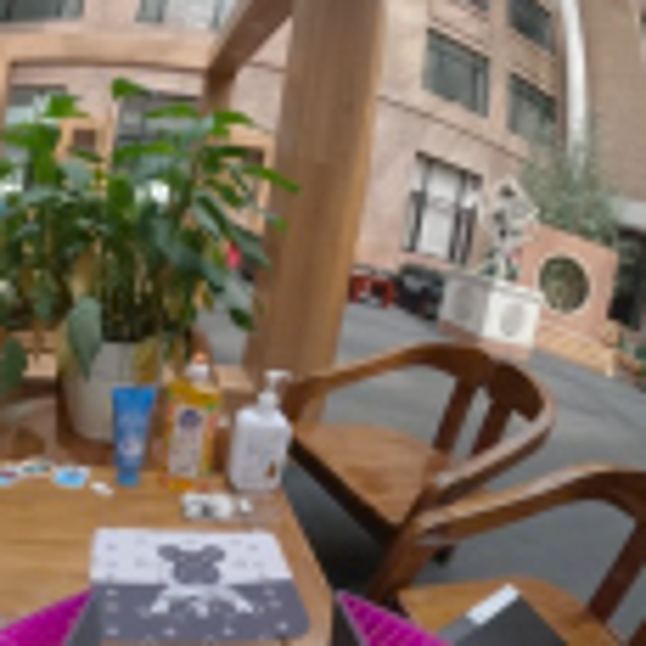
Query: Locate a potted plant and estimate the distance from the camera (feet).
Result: (120, 216), 3.8 feet
